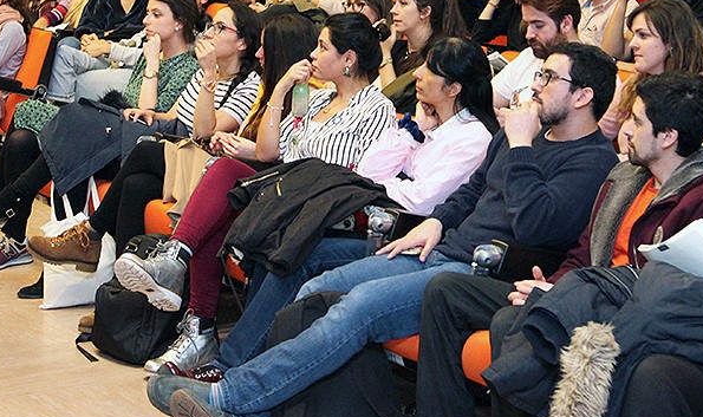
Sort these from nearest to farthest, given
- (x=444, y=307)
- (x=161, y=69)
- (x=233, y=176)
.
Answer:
(x=444, y=307)
(x=233, y=176)
(x=161, y=69)

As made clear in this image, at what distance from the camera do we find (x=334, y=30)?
4020 millimetres

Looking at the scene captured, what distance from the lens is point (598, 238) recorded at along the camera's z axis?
10.4 ft

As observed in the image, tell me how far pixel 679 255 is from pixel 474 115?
1127 mm

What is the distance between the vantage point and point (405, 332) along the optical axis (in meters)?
3.26

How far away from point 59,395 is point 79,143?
1091mm

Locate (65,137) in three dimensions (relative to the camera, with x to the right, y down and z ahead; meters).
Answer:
(-0.90, -0.23, 4.63)

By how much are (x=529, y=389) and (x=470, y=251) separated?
2.22ft

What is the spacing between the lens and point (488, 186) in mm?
3497

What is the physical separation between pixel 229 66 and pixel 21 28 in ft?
5.55

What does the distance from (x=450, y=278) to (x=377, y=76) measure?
1.15 meters

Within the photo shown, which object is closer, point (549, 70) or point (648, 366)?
point (648, 366)

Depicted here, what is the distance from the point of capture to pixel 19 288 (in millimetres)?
4807

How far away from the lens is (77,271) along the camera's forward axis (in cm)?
460

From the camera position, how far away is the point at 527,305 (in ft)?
9.43

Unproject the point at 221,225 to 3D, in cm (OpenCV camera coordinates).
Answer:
(-34, 4, 389)

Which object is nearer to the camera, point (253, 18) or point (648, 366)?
point (648, 366)

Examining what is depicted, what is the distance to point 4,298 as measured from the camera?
4.70 m

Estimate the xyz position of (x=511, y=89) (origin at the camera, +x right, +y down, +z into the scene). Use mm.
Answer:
(522, -390, 4731)

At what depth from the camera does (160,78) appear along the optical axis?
16.2 ft

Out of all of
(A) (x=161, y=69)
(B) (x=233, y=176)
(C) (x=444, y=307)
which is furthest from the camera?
(A) (x=161, y=69)

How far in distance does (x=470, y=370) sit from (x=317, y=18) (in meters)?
2.87

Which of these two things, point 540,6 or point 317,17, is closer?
point 540,6
